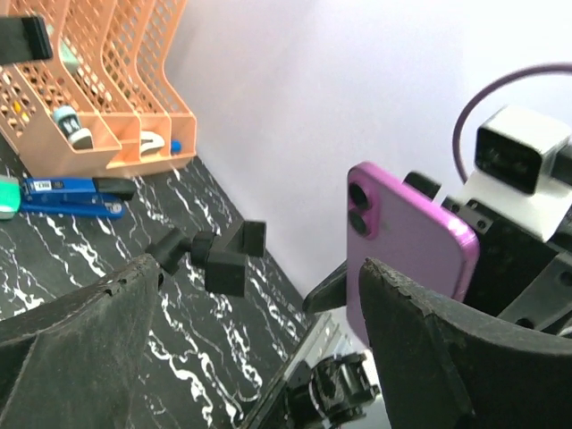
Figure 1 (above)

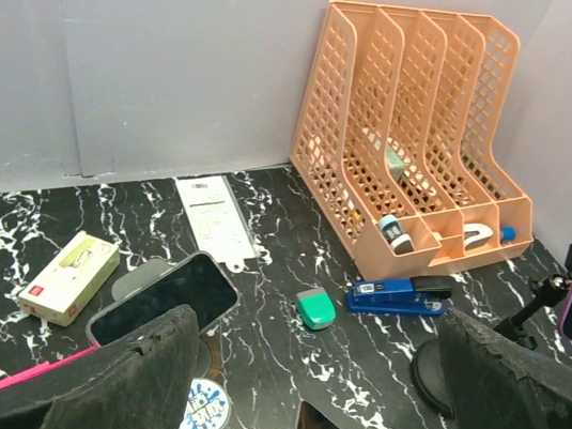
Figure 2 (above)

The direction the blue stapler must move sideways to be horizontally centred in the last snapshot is left.
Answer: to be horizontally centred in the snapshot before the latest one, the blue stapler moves right.
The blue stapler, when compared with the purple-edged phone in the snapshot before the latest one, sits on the left.
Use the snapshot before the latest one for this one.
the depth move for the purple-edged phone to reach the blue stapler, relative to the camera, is farther
